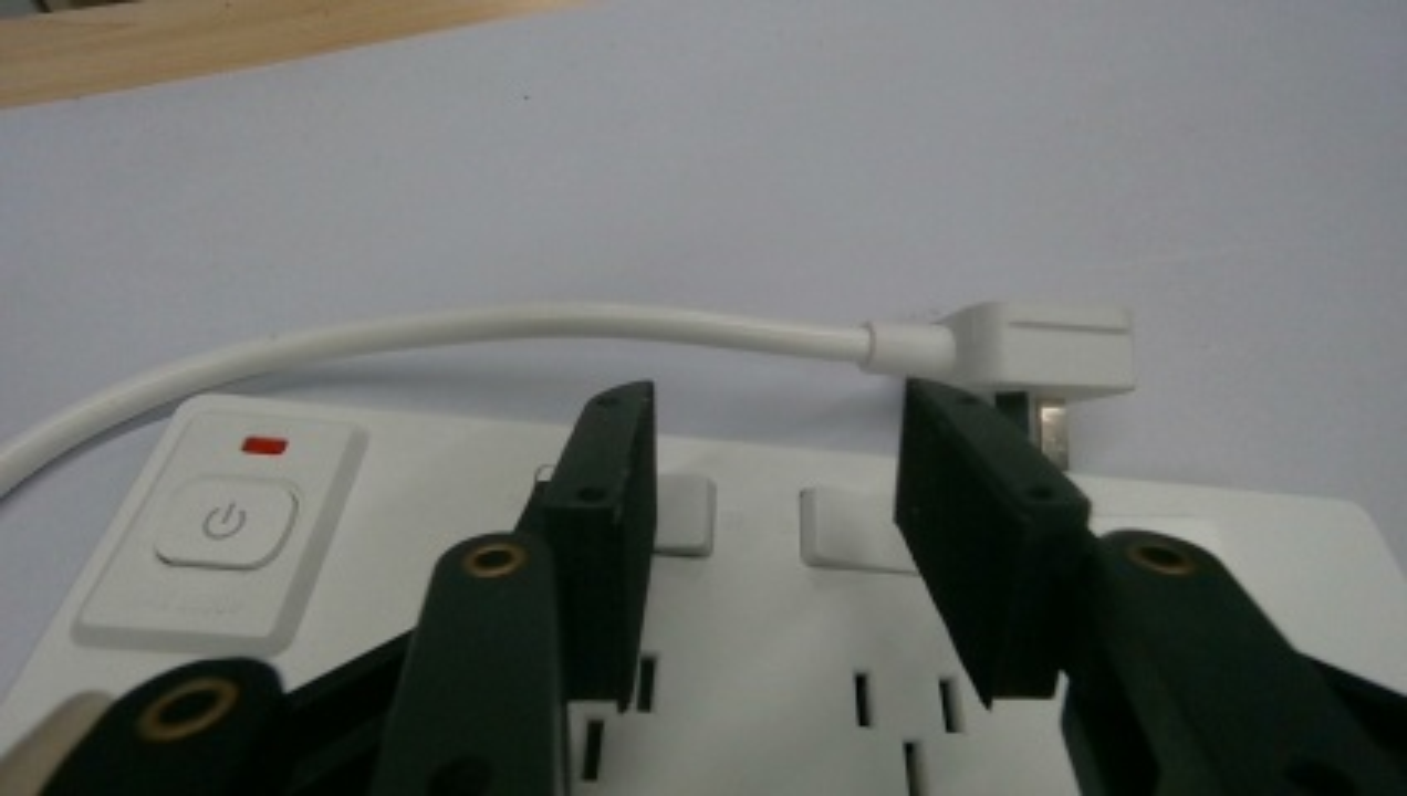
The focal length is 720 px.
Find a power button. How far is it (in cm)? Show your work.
Location: (227, 519)
Endpoints: (164, 524), (290, 524)
Apparent size = 290 - 164 = 126 px
Real size ≈ 1.8 cm
Distance from the camera = focal length · real size / apparent size = 720 · 1.8 / 126 = 10.3 cm
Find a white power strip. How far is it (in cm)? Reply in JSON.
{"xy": [814, 701], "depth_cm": 10.2}
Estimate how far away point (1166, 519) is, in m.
0.13
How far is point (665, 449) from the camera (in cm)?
12.4
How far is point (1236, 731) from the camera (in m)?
0.05
